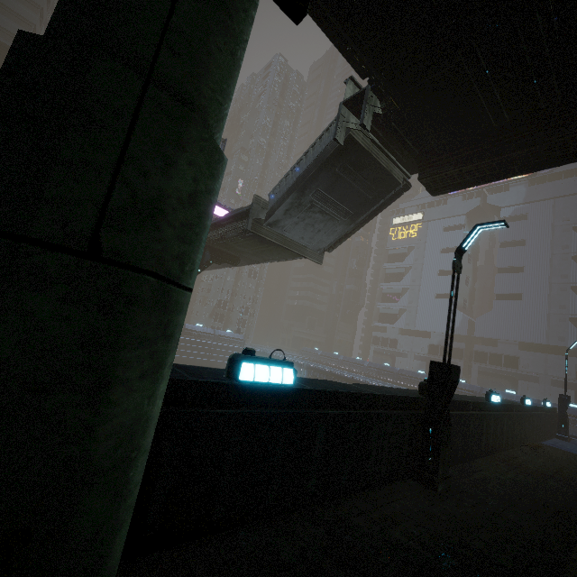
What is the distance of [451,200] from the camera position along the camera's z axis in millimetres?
76250

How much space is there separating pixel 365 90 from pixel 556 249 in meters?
68.8

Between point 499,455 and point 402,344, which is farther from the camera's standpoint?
point 402,344

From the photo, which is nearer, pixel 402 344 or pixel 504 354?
pixel 504 354

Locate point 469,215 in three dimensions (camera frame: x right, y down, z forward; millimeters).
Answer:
(45935, -18672, 73312)

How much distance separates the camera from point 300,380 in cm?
611

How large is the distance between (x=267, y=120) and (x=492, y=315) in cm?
7012

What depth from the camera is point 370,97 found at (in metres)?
10.2

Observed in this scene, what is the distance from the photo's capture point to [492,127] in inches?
382

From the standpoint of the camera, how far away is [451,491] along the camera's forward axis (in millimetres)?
7105

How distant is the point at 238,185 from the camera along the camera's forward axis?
69.3 meters

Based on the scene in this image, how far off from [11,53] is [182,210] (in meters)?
0.66

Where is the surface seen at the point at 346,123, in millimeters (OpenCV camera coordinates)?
(2290, -6478, 11359)

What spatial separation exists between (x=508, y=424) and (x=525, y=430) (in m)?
3.17

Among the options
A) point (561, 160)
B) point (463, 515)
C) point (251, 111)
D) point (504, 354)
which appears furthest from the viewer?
point (251, 111)

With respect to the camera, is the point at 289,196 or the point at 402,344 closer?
the point at 289,196

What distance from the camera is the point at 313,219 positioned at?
15211 millimetres

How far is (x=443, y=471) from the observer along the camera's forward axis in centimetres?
705

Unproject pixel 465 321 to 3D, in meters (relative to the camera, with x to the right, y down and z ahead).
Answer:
(40.49, 7.52, 65.94)

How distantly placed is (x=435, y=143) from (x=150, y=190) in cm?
1269

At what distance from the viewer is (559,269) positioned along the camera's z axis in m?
56.1

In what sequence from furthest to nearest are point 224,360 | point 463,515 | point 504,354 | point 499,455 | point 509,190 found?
point 509,190 → point 504,354 → point 224,360 → point 499,455 → point 463,515

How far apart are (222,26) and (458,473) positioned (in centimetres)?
1117
